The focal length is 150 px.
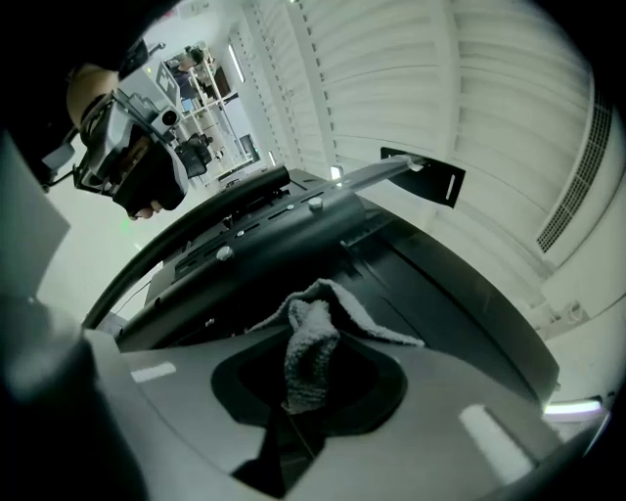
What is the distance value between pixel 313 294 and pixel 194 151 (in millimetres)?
2888

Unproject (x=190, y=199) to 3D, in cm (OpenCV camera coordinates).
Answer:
(-305.6, -129.3, 293.0)

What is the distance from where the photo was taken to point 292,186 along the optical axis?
526 millimetres

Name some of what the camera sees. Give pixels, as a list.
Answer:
- cloth [311,345]

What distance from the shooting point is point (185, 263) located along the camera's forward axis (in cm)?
20.0

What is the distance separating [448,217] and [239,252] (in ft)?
5.75

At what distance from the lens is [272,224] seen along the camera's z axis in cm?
20.9

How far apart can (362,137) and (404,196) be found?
91.3 centimetres

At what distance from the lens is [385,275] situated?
0.22m

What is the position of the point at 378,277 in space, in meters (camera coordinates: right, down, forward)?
(0.100, 0.041, 0.218)

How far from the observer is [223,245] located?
212 millimetres

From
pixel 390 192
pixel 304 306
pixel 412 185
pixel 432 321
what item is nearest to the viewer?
pixel 304 306

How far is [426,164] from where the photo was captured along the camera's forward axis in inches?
11.21

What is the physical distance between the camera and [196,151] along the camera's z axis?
1.68 m

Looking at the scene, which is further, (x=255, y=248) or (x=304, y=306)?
(x=255, y=248)

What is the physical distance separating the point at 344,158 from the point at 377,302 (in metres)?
2.48

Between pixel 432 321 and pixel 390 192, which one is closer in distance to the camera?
pixel 432 321

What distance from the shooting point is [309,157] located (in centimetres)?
298.5
